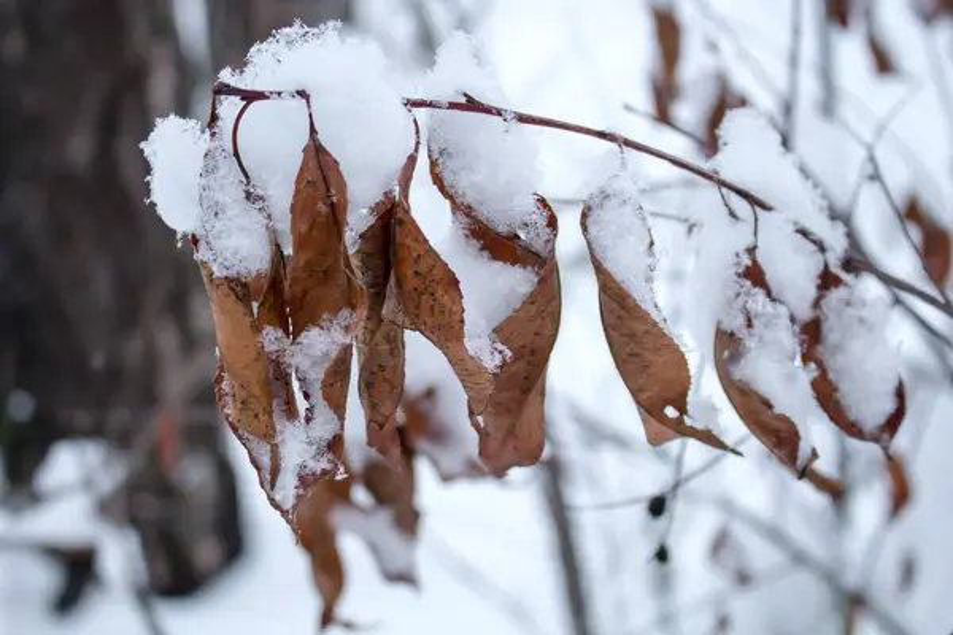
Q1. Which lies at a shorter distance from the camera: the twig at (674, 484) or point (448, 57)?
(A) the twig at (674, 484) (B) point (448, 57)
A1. B

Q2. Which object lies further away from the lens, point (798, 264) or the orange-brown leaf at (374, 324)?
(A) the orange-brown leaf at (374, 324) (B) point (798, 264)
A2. B

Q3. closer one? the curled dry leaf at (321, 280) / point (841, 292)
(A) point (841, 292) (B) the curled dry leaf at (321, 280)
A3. B

